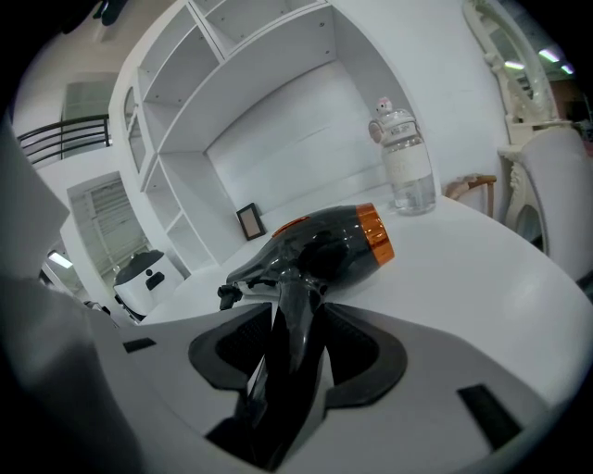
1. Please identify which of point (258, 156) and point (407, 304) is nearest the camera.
Looking at point (258, 156) and point (407, 304), what sits nearer the lens is point (407, 304).
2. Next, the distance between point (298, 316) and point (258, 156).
The direct distance between point (298, 316) and point (258, 156) works out to 59.3 cm.
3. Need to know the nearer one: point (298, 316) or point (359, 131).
Measured from the camera, the closer of point (298, 316) and point (359, 131) is point (298, 316).
